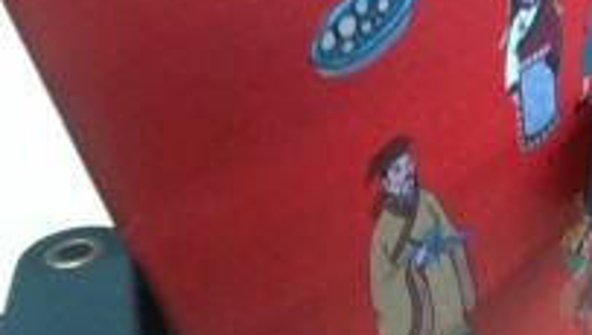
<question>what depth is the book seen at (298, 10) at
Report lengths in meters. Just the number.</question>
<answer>0.060</answer>
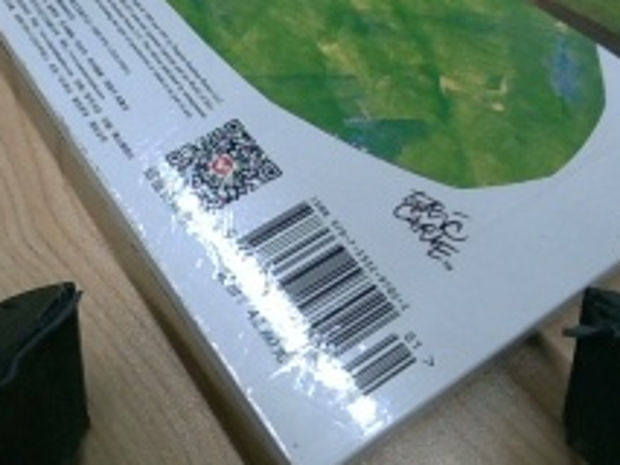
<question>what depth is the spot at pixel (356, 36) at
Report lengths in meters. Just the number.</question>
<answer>0.120</answer>
